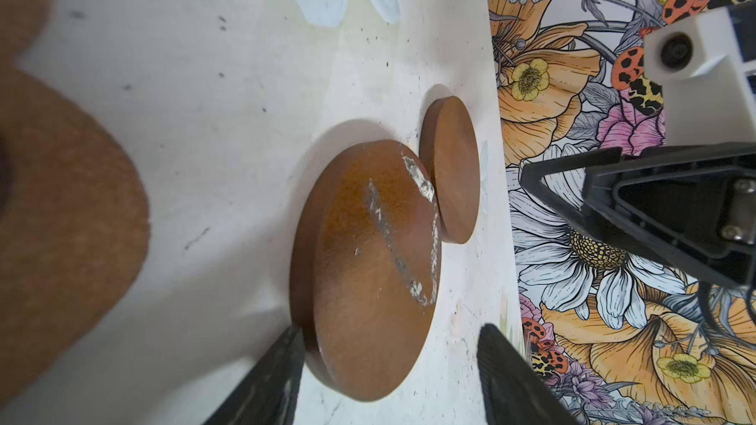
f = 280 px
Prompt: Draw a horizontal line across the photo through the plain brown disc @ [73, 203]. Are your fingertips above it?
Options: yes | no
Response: no

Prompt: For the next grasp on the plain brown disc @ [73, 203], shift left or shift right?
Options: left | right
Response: left

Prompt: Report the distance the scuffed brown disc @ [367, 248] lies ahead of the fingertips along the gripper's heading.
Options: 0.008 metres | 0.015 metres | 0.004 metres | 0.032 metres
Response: 0.032 metres

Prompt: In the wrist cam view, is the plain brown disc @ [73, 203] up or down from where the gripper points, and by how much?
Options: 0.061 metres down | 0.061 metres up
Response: 0.061 metres up

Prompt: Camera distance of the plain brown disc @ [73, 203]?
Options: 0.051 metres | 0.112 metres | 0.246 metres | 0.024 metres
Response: 0.051 metres

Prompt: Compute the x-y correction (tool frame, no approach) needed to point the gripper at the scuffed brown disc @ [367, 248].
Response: 0.009 metres left / 0.013 metres up

